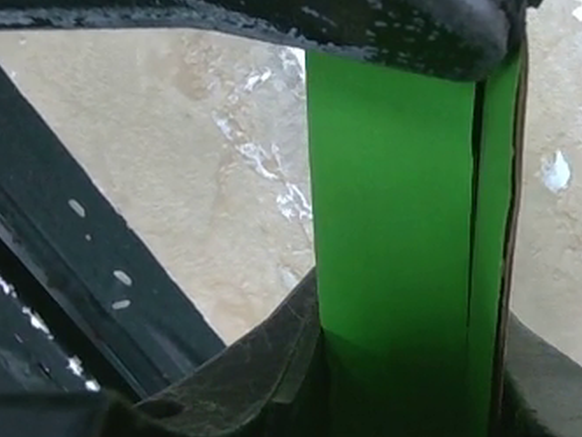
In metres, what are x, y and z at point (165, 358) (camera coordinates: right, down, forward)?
(-0.039, 0.044, 0.229)

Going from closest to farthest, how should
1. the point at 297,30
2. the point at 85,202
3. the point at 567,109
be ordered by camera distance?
the point at 297,30 < the point at 567,109 < the point at 85,202

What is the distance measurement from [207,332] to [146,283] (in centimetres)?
2.4

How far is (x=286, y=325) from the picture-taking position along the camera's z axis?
0.108m

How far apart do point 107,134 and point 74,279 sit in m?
0.051

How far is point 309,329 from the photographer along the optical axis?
0.345 ft

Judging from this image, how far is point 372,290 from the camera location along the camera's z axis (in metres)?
0.096

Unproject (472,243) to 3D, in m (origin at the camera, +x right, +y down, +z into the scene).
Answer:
(0.024, 0.003, 0.088)

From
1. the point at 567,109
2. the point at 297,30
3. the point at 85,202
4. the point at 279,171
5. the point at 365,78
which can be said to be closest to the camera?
the point at 297,30

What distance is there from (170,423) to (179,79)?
12.7 centimetres

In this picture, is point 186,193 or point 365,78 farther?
point 186,193

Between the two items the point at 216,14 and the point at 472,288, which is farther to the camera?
the point at 472,288

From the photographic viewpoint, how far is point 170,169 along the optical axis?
194 mm

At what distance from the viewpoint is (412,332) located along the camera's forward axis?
0.314ft

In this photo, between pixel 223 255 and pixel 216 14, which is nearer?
pixel 216 14

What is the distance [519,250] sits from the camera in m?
0.180

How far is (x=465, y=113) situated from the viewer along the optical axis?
0.081 m

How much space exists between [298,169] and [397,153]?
0.100 metres

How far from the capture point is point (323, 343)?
10.2cm

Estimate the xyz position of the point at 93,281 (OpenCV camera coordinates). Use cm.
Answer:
(-5.9, 1.9, 22.2)

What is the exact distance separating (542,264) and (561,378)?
105 millimetres

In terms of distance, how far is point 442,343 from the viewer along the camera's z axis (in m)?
0.094
